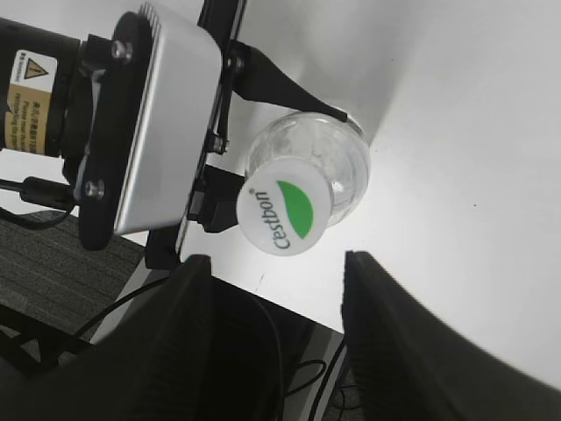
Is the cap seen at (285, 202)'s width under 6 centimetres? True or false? true
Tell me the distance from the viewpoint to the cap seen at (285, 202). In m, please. 0.141 metres
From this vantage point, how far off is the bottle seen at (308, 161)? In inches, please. 5.6 inches
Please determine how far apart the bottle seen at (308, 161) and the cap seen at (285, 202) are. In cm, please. 1.6 centimetres
